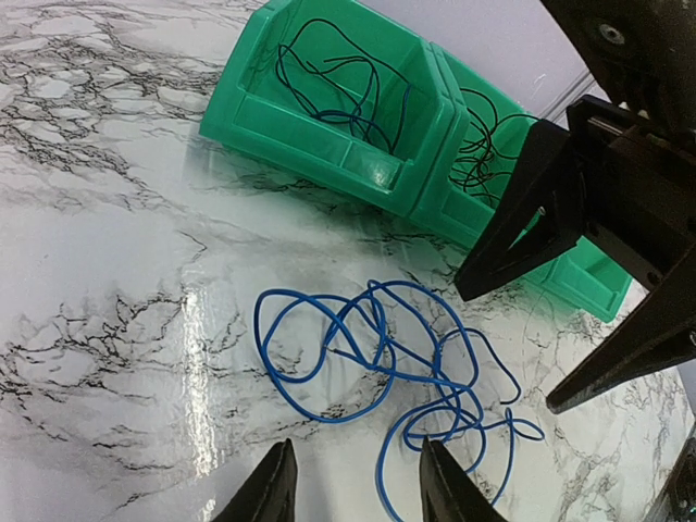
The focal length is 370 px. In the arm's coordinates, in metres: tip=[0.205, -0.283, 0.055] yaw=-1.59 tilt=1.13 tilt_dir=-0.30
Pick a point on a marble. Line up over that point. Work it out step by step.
Marble: pixel (146, 236)
Where the gripper would land: (296, 468)
Gap right in the image ~ -0.080 m
Gap up in the image ~ 0.086 m
Image right, in the arm's axes = (cos(yaw), sin(yaw)) = (cos(-1.59), sin(-1.59)) = (-0.019, -1.000)
Image up, in the arm's axes = (-sin(yaw), cos(yaw)) = (1.000, -0.019)
Move = gap right * image right + gap up * image up = -0.080 * (-0.019, -1.000) + 0.086 * (1.000, -0.019) = (0.088, 0.078) m
New position = tip + move = (0.205, -0.283) + (0.088, 0.078) = (0.293, -0.205) m
Length of the move = sqrt(0.088**2 + 0.078**2) = 0.118 m
Lined up before moving (within 0.02 m)? 0.118 >= 0.02, so no
